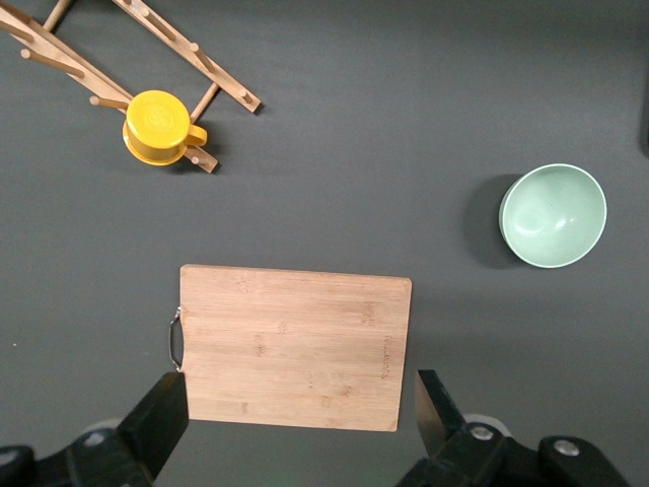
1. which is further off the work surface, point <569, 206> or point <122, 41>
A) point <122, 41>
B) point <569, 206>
B) point <569, 206>
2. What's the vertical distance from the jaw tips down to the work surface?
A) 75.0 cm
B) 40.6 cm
B) 40.6 cm
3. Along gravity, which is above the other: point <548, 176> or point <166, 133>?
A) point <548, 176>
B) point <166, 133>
B) point <166, 133>
